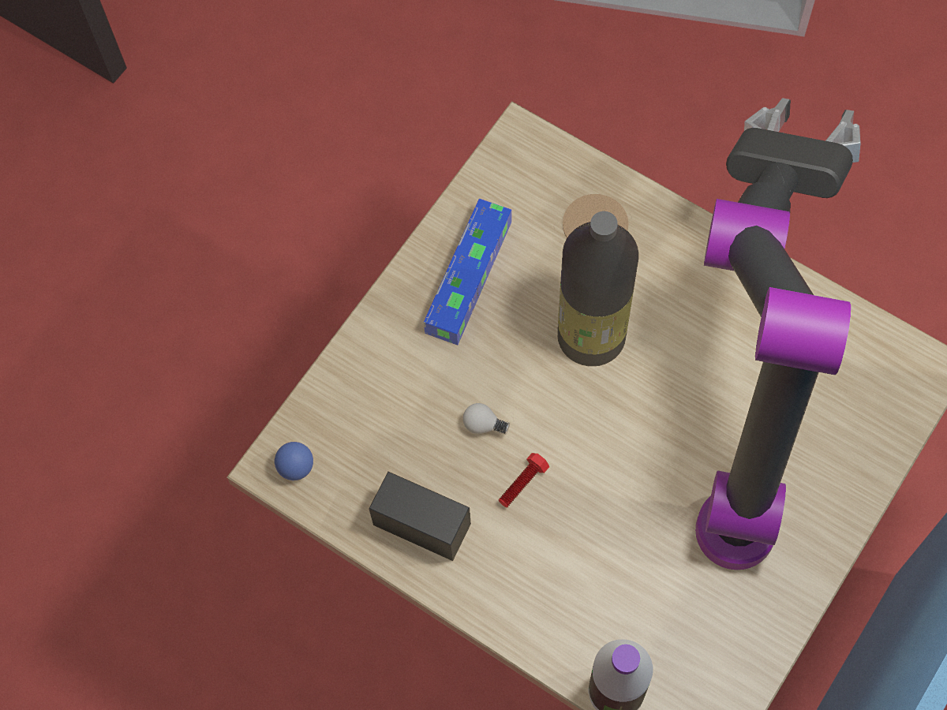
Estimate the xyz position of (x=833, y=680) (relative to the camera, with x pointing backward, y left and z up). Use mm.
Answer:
(-2786, -613, -554)

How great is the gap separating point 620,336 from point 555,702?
3.214 ft

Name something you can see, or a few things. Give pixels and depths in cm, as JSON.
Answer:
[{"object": "bolt", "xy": [524, 478], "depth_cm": 200.4}, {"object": "box", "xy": [468, 271], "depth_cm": 209.2}]

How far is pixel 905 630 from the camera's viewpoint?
6.498ft

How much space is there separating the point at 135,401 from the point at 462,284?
1127 mm

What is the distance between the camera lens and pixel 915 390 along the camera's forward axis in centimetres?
205.7

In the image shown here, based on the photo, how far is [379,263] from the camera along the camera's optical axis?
10.220ft

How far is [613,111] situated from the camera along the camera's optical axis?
3.233 meters

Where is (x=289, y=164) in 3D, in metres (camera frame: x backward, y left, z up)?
(-3.203, 0.361, 0.373)

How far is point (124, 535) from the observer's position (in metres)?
2.919

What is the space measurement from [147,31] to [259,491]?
159.6cm

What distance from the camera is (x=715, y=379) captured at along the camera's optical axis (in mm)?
2068

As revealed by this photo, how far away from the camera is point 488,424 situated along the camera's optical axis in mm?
2020

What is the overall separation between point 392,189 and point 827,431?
1.351 metres

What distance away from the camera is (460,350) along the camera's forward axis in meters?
2.092

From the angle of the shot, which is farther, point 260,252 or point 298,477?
point 260,252

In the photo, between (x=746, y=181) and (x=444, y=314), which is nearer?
(x=746, y=181)

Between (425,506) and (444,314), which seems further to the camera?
(444,314)
